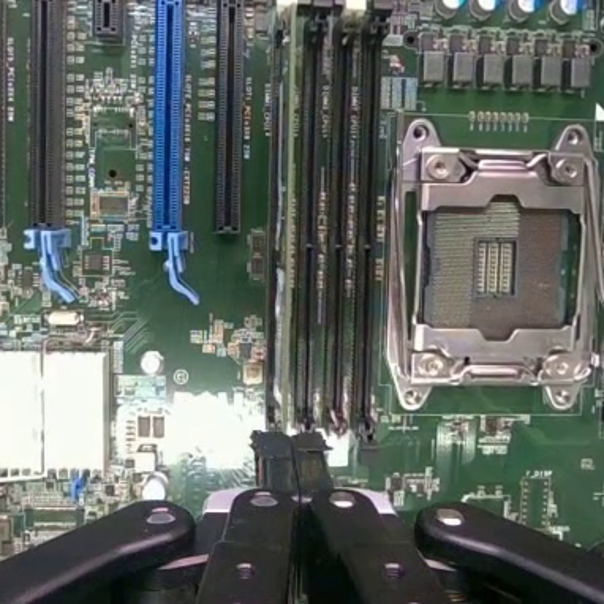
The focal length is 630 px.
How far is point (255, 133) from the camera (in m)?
0.218
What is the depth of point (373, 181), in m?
0.219
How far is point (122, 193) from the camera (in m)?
0.217
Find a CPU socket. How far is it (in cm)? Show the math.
Location: (495, 258)
Edge pixels: (499, 149), (499, 385)
Size in the image = 385 - 149 = 236 px
Physical size ≈ 8.4 cm
Depth = focal length × physical size / size in the image = 630 × 8.4 / 236 = 22.4 cm
